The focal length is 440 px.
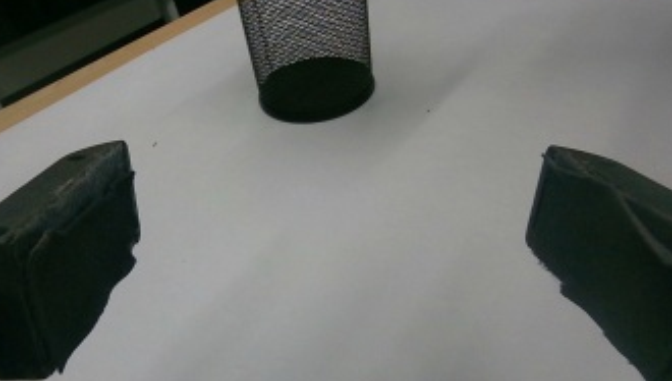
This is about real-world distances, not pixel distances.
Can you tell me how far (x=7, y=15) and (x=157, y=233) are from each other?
1.703 metres

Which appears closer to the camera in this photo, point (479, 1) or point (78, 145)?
point (78, 145)

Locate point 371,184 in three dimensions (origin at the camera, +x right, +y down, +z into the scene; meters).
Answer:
(0.019, -0.003, 0.241)

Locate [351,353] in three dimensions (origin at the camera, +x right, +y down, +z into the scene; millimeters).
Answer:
(5, 62, 170)

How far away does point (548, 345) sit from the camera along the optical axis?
0.542 ft

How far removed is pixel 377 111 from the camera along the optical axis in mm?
294

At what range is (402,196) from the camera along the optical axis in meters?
0.232

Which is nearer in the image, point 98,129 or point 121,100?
point 98,129

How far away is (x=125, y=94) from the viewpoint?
363 mm

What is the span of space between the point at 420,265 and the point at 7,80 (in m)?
1.692

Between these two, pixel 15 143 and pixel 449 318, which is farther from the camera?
pixel 15 143

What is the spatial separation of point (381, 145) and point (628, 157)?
0.411 ft

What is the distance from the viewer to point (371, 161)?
255 mm

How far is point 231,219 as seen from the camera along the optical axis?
232 millimetres

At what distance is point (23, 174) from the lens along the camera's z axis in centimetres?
28.9

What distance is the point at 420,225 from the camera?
215 millimetres

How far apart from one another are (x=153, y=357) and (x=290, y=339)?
57mm

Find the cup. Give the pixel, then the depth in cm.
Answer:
(306, 29), 25.5 cm
